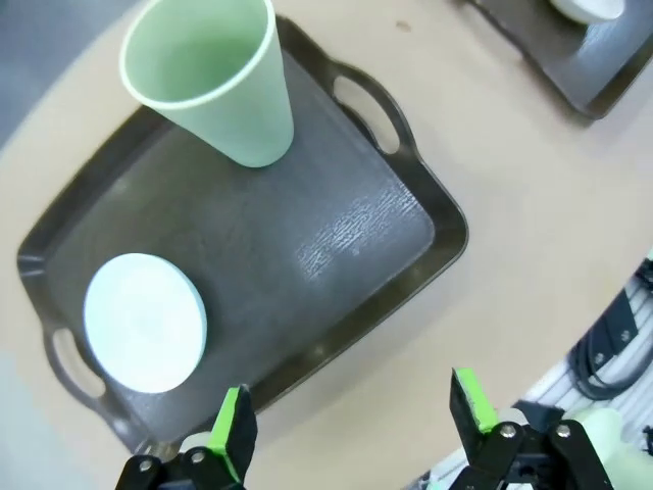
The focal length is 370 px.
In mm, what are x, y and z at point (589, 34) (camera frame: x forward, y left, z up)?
(294, -315, 256)

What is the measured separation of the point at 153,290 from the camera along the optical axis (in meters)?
0.258

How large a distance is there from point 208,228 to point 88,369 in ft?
0.621

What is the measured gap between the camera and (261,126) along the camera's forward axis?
0.706ft

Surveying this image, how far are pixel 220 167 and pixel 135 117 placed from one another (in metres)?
0.101

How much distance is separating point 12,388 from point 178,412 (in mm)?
218

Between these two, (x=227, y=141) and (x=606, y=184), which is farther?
(x=606, y=184)

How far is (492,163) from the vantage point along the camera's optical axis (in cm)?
32.2

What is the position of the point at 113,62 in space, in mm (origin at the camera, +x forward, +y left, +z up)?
(307, 214, 197)

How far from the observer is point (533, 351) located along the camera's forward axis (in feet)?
1.071

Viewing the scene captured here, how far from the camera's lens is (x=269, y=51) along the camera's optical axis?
0.156m

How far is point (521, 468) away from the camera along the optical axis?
79 mm

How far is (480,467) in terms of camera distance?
7.4 cm

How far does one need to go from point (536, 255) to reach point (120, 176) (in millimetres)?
408

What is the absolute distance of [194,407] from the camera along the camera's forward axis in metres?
0.307

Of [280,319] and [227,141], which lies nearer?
[227,141]

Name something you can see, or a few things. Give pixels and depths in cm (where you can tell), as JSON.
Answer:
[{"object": "bowl", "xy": [143, 321], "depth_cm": 25.6}, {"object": "cup", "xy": [209, 82]}, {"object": "mat", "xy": [336, 230], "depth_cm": 31.8}]
